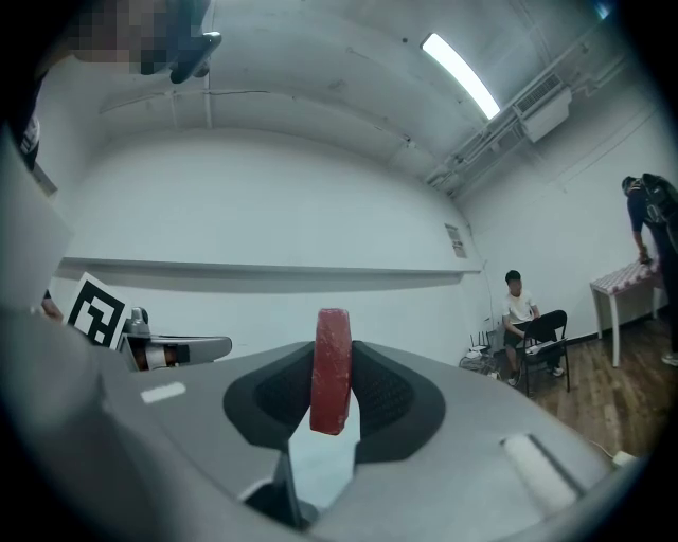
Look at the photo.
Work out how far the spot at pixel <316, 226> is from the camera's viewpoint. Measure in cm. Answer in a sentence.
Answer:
The distance between the lens and the spot at pixel <316, 226> is 122.0 cm.
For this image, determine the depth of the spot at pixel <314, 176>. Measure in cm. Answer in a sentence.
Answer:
The distance from the camera to the spot at pixel <314, 176> is 140.0 cm.
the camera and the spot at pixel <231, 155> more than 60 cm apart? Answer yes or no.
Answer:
yes
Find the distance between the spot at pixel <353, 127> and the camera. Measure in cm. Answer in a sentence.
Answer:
The range from the camera to the spot at pixel <353, 127> is 147.6 cm.
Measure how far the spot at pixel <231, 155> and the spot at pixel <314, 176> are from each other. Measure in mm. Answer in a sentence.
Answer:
As the crow flies, the spot at pixel <231, 155> to the spot at pixel <314, 176> is 821 mm.
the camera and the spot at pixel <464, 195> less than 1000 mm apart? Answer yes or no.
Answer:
no
